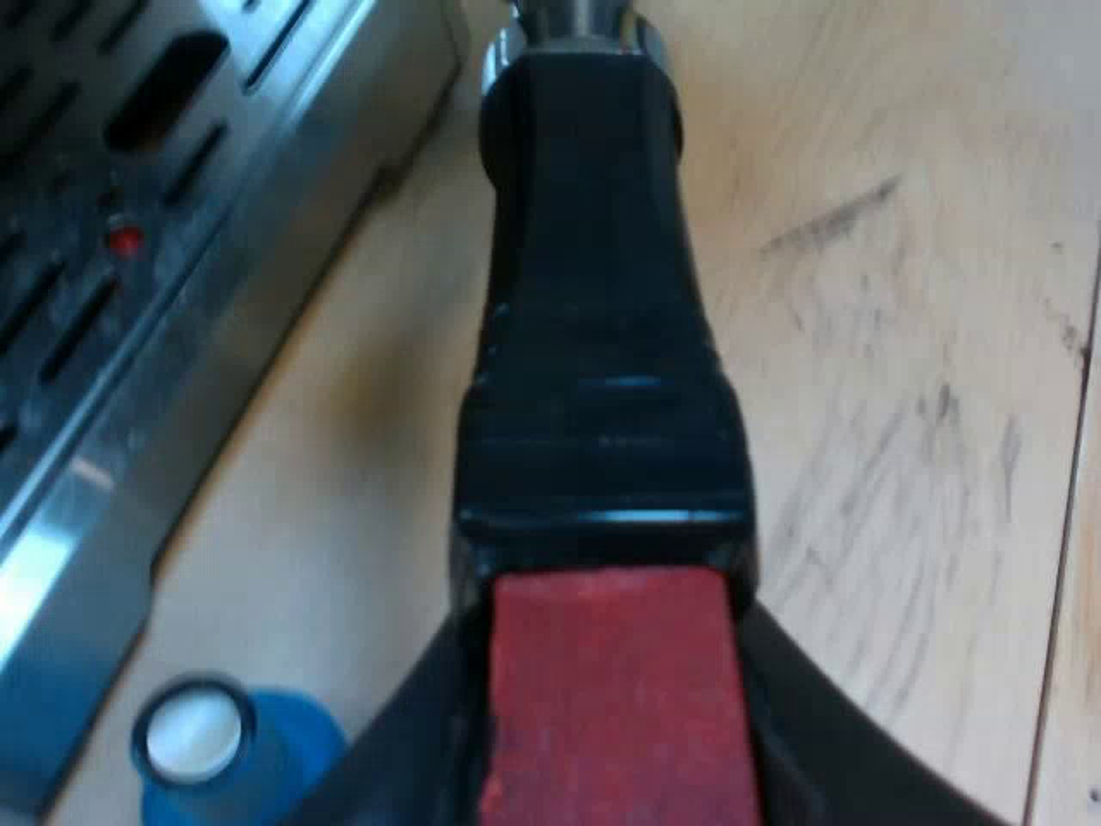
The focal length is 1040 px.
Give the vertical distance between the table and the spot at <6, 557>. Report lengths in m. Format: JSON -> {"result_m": 0.053}
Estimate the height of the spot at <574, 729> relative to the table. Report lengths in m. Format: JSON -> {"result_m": 0.198}
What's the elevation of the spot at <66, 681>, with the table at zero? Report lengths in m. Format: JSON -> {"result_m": 0.028}
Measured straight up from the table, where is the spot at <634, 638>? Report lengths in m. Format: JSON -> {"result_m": 0.198}
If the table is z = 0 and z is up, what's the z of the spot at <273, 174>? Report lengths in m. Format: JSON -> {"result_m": 0.054}
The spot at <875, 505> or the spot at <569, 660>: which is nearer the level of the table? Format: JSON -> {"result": "spot at <875, 505>"}
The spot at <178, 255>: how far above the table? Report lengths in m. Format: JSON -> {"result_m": 0.054}
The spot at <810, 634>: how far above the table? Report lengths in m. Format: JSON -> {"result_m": 0.000}
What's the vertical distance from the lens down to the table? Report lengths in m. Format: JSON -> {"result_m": 0.280}
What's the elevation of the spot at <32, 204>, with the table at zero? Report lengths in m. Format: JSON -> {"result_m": 0.054}
